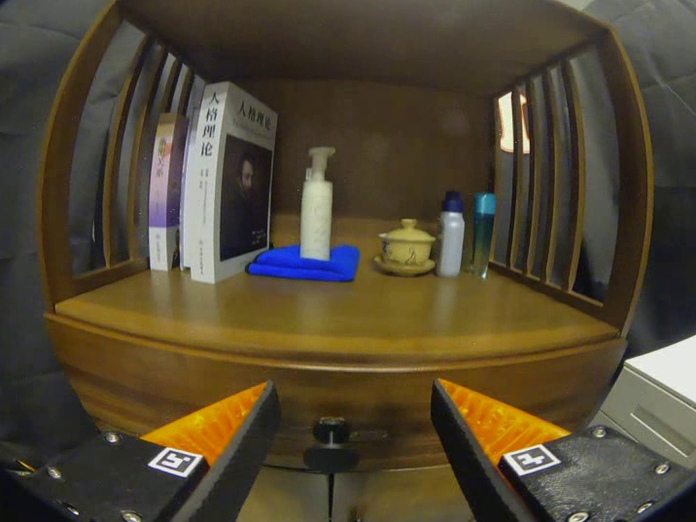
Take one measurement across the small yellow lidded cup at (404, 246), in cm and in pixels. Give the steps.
True size ≈ 7.2 cm
Opposite edges: (381, 246), (433, 248)
Size in the image = √((433 − 381)² + (248 − 246)²) = 52 px
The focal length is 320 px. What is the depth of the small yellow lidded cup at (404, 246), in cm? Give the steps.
Distance from the camera = focal length × true size / size in the image = 320 × 7.2 / 52 = 44.3 cm
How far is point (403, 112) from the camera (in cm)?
51.1
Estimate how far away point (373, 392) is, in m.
0.19
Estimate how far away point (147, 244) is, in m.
0.36
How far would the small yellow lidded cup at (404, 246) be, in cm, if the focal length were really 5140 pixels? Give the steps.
Distance from the camera = focal length × true size / size in the image = 5140 × 7.2 / 52 = 711.7 cm
